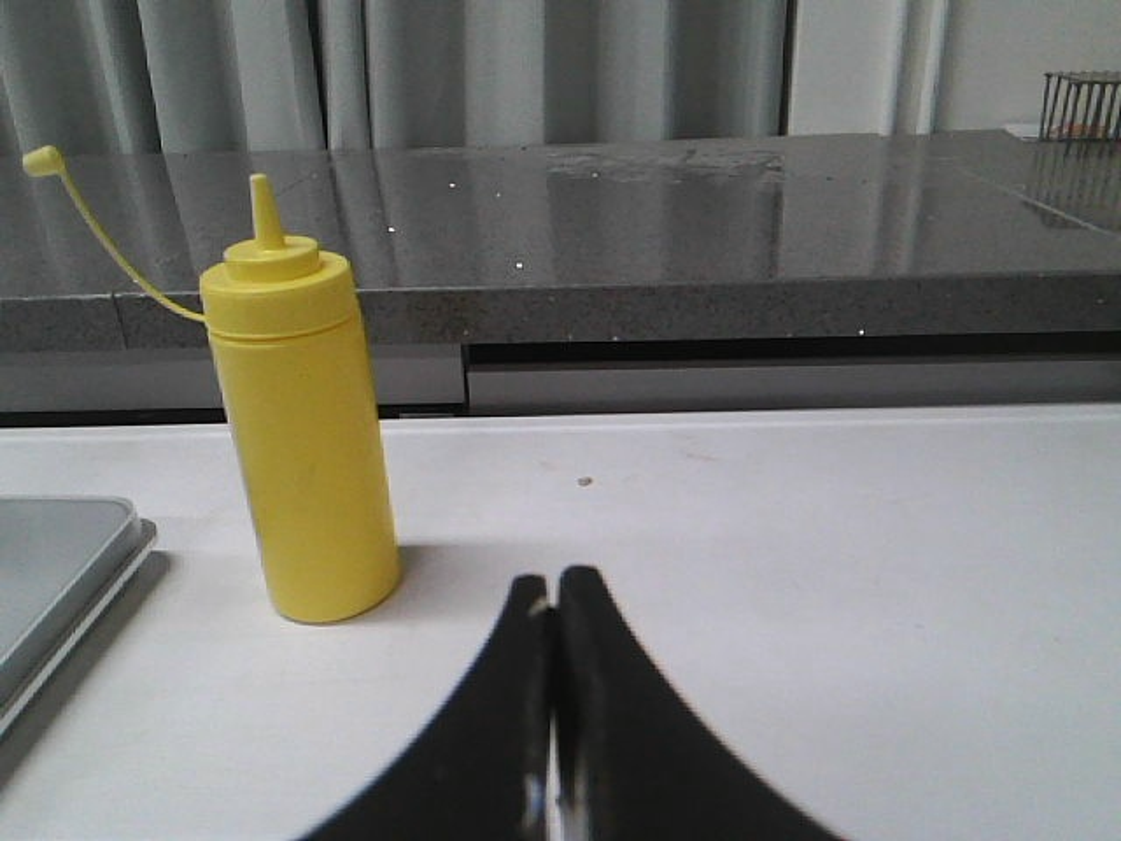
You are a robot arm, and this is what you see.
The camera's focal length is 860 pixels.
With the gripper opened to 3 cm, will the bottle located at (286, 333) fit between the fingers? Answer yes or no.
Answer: No
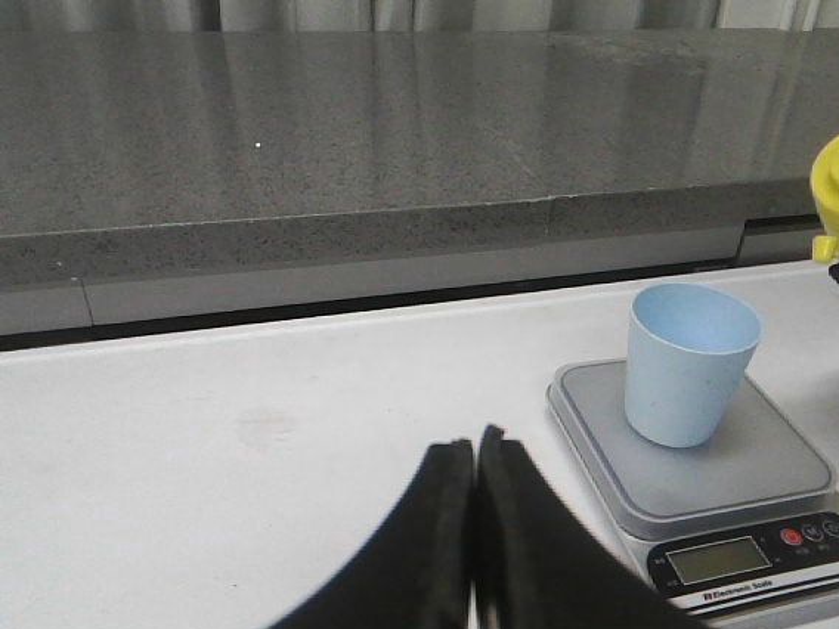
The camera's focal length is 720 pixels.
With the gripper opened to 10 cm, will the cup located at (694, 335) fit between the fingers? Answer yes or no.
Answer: Yes
